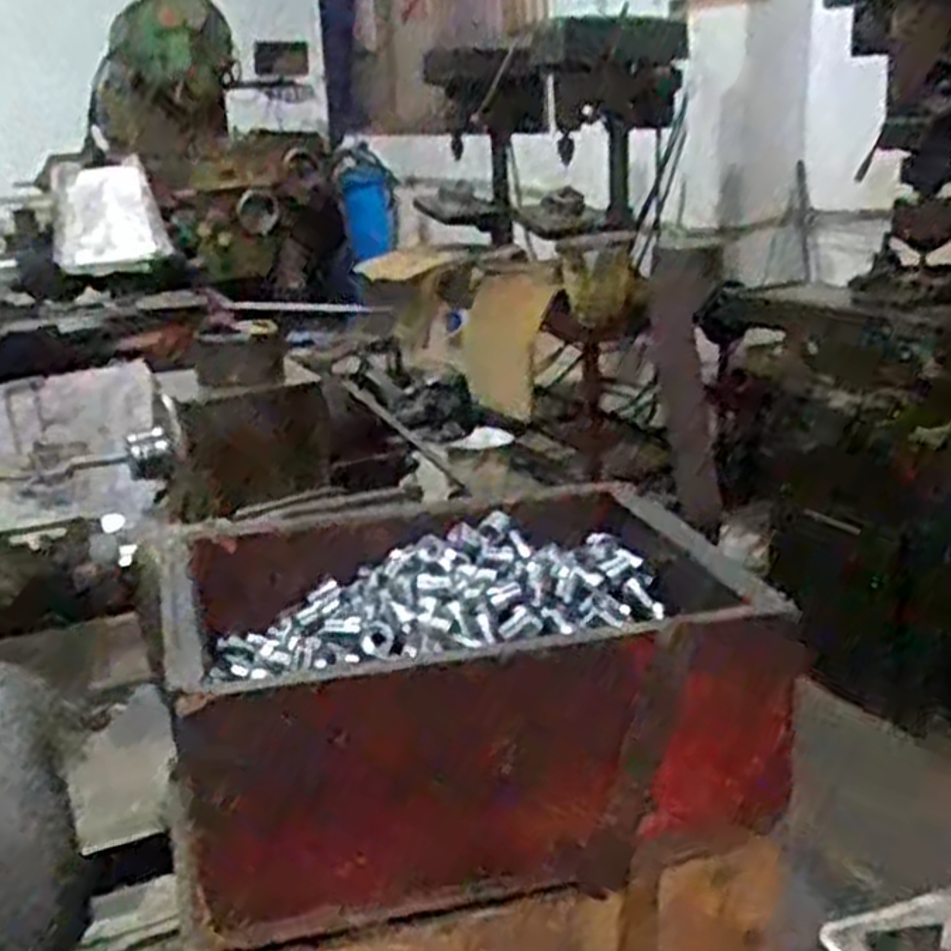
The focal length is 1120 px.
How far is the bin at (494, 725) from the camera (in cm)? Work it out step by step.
Edges: (176, 754), (804, 648)
Actual size ≈ 41.0 cm
Size in pixels = √((804 − 176)² + (754 − 648)²) = 637 px
Distance = focal length × actual size ÷ size in pixels = 1120 × 41.0 ÷ 637 = 72.1 cm
